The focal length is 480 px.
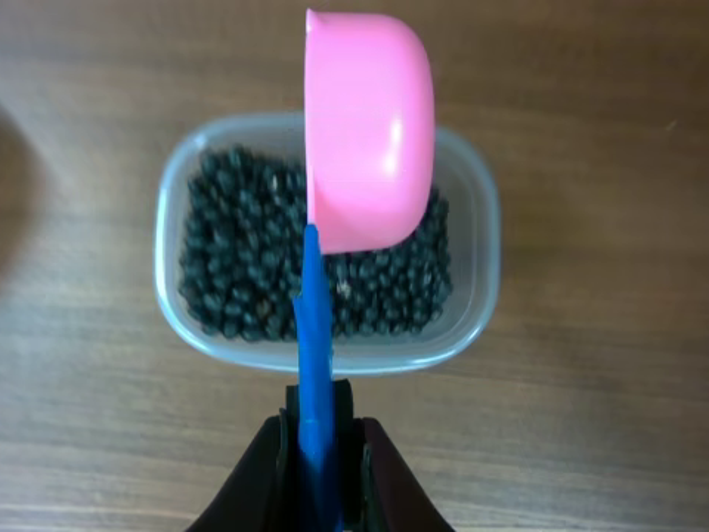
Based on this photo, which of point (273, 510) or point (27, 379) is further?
point (27, 379)

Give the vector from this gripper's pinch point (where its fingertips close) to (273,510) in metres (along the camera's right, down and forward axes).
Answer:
(-0.005, -0.001, -0.029)

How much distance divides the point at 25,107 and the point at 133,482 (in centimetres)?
24.0

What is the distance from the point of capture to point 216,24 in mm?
300

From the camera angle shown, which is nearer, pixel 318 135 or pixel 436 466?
pixel 318 135

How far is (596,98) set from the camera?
0.319 meters

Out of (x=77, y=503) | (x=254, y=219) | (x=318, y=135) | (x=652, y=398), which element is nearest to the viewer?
(x=318, y=135)

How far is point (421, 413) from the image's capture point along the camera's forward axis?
29.3cm

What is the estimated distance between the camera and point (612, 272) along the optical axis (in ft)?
1.021

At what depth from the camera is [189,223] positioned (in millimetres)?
224

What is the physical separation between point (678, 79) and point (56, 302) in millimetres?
421

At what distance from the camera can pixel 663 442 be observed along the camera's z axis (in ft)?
1.003

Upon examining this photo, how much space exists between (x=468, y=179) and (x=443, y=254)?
0.046m

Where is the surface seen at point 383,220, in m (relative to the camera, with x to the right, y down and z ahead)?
(0.008, -0.012, 0.133)

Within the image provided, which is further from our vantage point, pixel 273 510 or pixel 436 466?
pixel 436 466

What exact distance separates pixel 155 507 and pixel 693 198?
386 millimetres

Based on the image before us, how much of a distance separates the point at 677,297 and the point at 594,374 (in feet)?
0.241

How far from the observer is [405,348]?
22.8cm

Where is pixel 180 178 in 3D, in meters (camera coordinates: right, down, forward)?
(-0.081, -0.041, 0.219)

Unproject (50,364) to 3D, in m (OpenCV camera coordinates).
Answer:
(-0.182, 0.059, 0.275)

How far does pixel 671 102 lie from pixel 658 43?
41 mm

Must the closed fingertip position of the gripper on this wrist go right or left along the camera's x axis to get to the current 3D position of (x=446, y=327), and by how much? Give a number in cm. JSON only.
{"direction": "right", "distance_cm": 5.2}

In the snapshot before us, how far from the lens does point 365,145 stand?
124mm

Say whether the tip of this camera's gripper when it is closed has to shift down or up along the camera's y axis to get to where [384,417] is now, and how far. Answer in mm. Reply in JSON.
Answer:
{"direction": "down", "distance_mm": 57}

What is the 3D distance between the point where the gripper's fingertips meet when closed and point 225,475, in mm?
218

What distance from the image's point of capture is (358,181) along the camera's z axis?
126mm

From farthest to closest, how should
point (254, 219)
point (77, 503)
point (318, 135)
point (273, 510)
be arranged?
point (77, 503) > point (254, 219) > point (318, 135) > point (273, 510)
